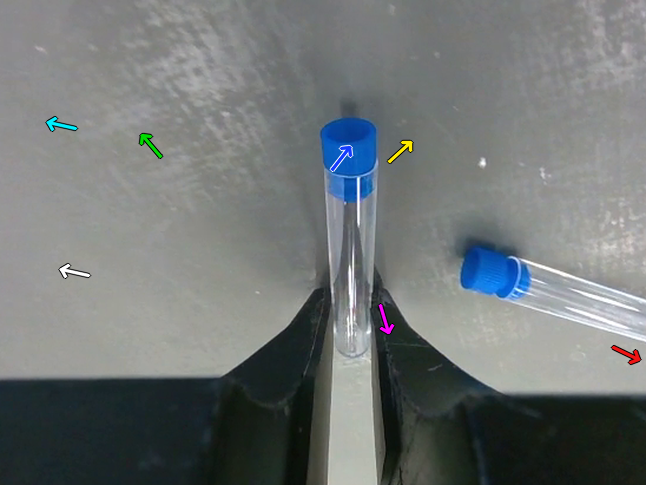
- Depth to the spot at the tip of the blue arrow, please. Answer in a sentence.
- The spot at the tip of the blue arrow has a depth from the camera of 99 millimetres.
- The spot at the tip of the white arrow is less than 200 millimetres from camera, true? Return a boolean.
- True
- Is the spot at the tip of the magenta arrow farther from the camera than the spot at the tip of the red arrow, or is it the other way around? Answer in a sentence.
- Between the spot at the tip of the magenta arrow and the spot at the tip of the red arrow, the more distant from the lens is the spot at the tip of the red arrow.
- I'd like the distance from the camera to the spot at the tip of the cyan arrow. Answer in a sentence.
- The range from the camera to the spot at the tip of the cyan arrow is 121 millimetres.
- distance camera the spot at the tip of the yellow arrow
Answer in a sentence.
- The image puts the spot at the tip of the yellow arrow at a depth of 114 millimetres.
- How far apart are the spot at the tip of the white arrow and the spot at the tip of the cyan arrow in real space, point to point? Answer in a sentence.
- The distance separating the spot at the tip of the white arrow and the spot at the tip of the cyan arrow is roughly 57 millimetres.
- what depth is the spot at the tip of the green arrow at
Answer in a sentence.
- From where the picture was taken, the spot at the tip of the green arrow is about 121 millimetres away.
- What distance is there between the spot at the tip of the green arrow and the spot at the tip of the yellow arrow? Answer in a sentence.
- From the spot at the tip of the green arrow to the spot at the tip of the yellow arrow it is 68 millimetres.
